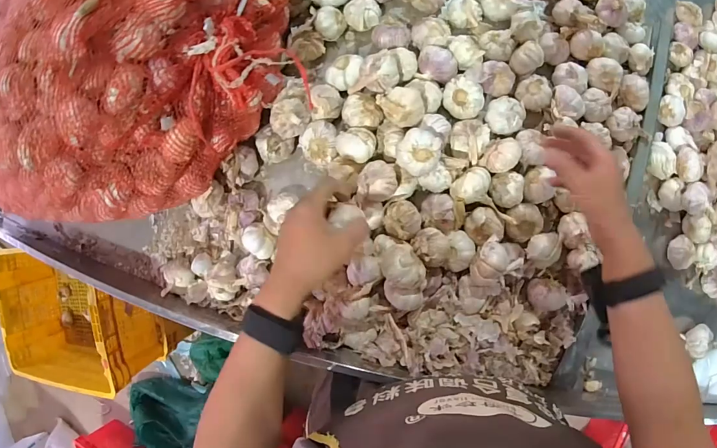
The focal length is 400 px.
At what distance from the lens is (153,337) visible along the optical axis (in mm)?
1102

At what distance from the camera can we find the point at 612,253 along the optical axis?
1.066ft

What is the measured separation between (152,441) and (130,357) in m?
0.806

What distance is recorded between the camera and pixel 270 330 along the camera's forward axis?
0.354 meters

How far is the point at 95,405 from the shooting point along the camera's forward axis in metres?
1.651

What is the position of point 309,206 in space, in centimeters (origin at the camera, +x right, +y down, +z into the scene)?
(-5.1, -1.8, 41.1)

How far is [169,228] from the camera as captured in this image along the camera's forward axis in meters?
0.572

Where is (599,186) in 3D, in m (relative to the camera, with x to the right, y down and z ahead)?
(0.232, -0.041, 0.337)

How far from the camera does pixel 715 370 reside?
0.463m

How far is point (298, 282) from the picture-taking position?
37.1cm

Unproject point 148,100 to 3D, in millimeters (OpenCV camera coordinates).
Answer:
(-220, -126, 353)

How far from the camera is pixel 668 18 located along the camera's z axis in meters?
0.474

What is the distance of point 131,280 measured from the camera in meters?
0.569

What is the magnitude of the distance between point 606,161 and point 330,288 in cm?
36.6
